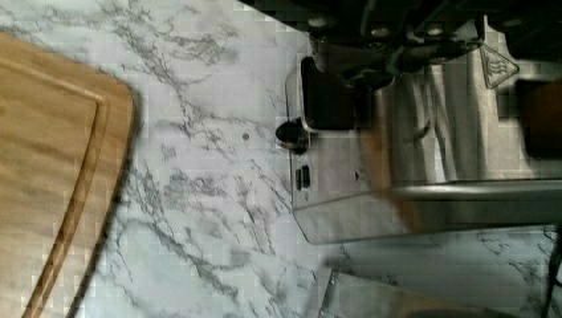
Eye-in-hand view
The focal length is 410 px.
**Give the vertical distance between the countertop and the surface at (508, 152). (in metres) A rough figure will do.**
0.18

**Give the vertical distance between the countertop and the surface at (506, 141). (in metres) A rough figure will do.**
0.18

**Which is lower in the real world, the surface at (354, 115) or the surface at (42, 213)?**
surface at (42, 213)

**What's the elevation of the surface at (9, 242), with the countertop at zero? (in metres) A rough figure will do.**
0.02

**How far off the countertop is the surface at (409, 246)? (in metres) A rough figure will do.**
0.00

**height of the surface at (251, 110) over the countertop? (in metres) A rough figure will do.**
0.00

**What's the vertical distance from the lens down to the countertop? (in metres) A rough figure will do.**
0.34

